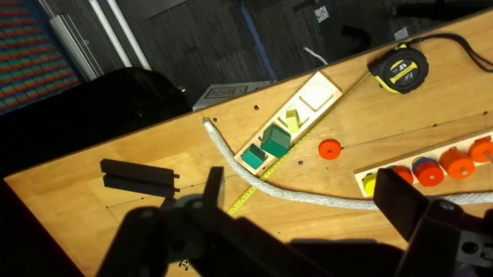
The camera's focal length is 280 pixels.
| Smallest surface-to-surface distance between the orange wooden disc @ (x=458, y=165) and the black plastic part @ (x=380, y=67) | 13 cm |
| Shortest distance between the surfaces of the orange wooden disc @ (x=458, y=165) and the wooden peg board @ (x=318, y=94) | 19 cm |
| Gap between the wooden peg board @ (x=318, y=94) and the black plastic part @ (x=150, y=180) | 14 cm |
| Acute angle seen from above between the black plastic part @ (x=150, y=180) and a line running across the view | 4 deg |
